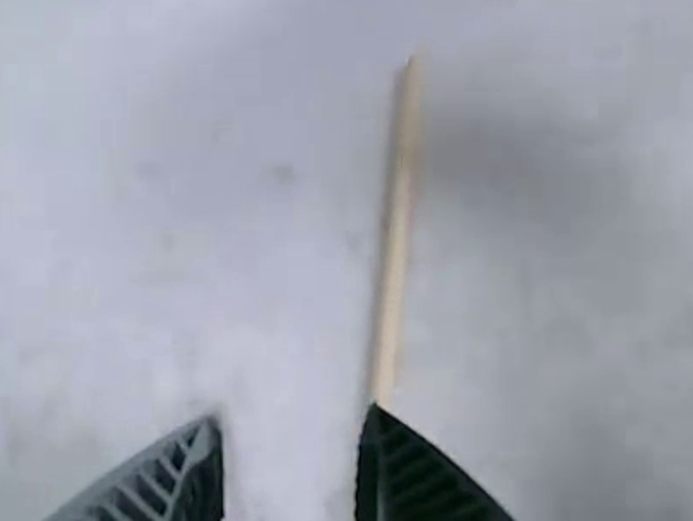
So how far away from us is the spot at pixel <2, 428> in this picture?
187 millimeters
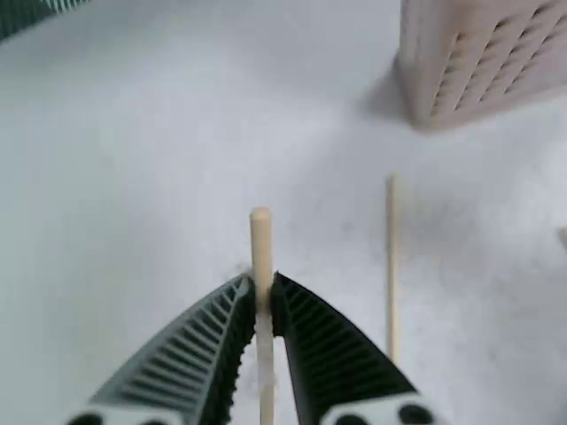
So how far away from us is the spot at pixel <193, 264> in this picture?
316 millimeters
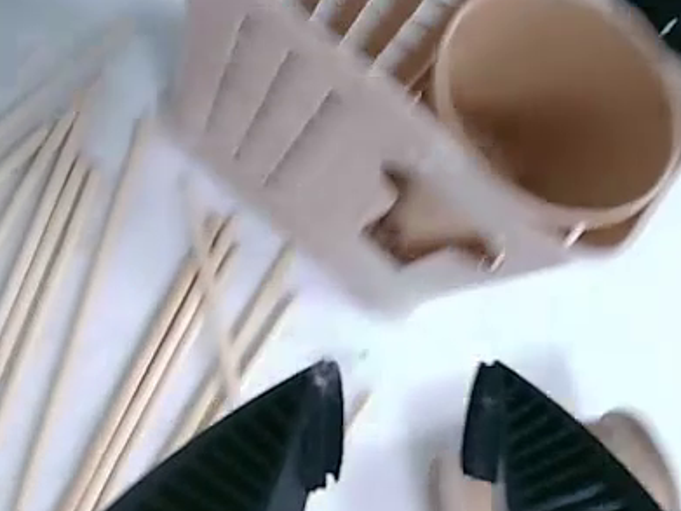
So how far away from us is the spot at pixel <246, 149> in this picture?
311 millimeters
